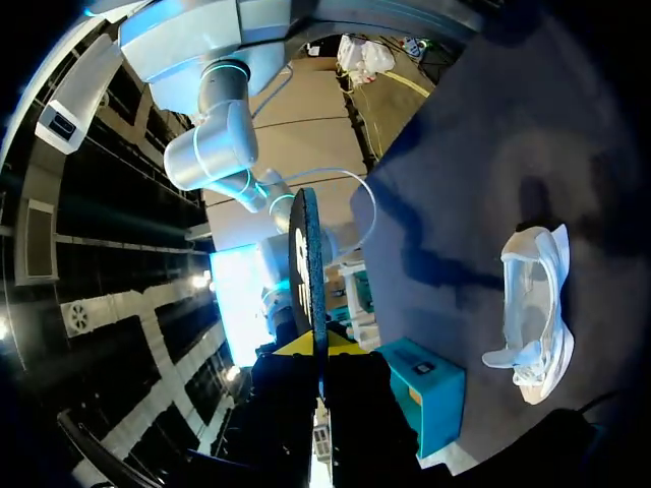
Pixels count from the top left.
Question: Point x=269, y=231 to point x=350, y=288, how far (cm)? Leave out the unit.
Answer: 97.4

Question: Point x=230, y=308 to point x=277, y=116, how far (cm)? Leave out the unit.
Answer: 212.8

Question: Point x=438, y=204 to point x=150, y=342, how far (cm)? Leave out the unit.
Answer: 650.2

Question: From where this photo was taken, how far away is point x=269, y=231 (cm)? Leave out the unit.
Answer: 211.1

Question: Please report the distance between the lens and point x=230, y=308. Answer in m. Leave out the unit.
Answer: 1.641

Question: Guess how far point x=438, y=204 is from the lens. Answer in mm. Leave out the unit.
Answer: 436

